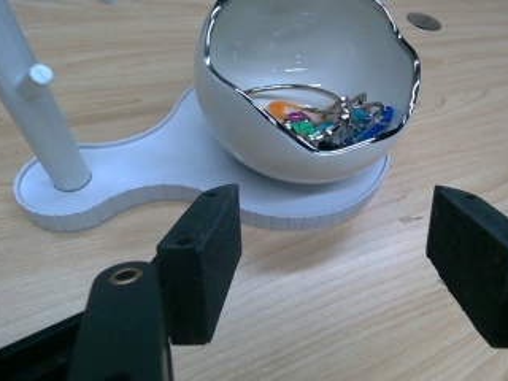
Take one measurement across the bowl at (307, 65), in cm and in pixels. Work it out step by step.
True size: about 12.7 cm
Opposite edges: (197, 92), (416, 92)
Size in pixels = 416 - 197 = 219 px
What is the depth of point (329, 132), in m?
0.197
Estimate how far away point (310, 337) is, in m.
0.188
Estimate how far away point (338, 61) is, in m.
0.254
